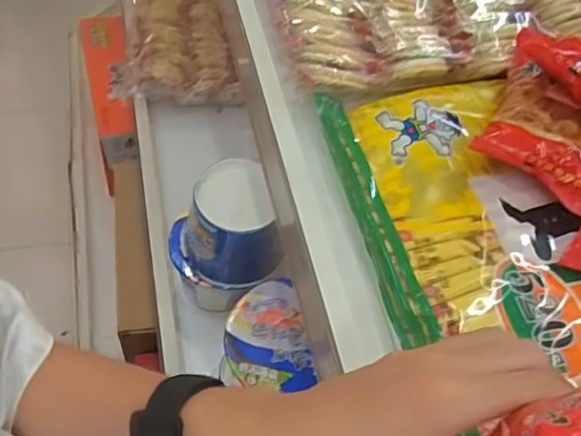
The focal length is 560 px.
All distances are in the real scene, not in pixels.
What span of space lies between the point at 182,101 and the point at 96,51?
533 millimetres

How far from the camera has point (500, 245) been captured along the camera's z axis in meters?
0.498

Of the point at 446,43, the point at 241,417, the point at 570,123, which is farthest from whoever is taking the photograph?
the point at 446,43

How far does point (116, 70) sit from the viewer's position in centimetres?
122.7

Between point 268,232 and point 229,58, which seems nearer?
point 268,232

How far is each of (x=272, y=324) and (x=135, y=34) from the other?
685 millimetres

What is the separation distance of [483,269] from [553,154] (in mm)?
119

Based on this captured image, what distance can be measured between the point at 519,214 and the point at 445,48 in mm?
193

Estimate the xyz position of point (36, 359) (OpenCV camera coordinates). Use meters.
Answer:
(-0.167, 0.093, 0.352)

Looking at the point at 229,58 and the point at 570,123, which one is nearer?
the point at 570,123

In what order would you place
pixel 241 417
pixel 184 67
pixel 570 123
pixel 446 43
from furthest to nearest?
pixel 184 67 > pixel 446 43 > pixel 570 123 > pixel 241 417

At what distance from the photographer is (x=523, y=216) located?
518 millimetres

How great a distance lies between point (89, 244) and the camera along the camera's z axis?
4.596 ft

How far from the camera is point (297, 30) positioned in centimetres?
61.1

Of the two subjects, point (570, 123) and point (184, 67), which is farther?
point (184, 67)

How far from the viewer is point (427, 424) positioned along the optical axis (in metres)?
0.251

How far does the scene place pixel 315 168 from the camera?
558 millimetres

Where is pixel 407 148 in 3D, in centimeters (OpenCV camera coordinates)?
(10.6, -6.4, 53.9)

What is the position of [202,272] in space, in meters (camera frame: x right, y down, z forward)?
(-0.112, 0.068, 0.696)

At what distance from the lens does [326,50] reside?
23.07 inches

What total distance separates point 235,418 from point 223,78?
73.7cm

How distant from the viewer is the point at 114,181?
1.277m

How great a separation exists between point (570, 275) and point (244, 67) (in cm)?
61.5
